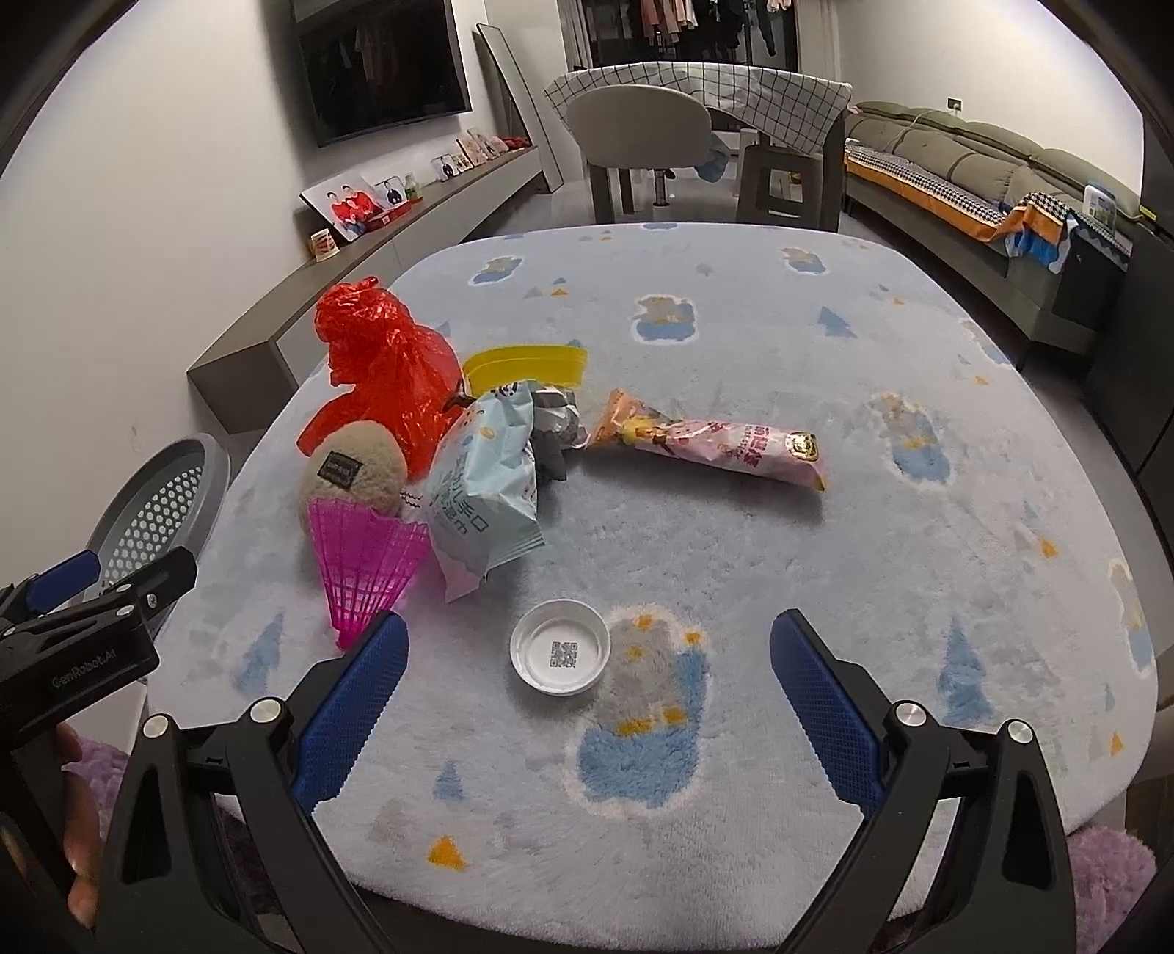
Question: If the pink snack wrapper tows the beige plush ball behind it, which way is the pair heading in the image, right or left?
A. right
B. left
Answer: A

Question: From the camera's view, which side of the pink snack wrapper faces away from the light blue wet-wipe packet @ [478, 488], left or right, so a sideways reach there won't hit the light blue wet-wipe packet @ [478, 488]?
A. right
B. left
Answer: A

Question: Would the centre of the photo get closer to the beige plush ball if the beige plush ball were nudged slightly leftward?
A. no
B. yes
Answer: A

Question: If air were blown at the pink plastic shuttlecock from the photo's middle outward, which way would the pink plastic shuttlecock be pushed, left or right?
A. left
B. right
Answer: A

